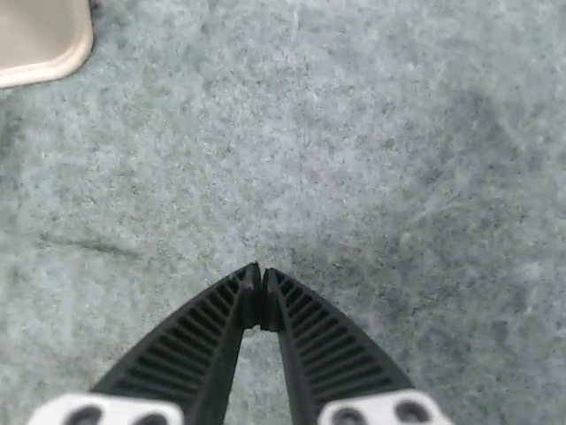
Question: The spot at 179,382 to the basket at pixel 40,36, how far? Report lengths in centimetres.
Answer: Around 15.3 cm, point to point.

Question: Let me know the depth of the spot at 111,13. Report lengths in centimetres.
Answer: Its depth is about 17.7 cm.

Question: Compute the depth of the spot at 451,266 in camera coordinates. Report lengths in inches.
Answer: 6.1 in, roughly.

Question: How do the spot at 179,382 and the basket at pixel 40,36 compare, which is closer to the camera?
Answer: The spot at 179,382.

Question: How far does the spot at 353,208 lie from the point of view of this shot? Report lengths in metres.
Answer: Roughly 0.160 m.

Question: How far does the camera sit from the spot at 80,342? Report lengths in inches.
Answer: 5.9 in or so.

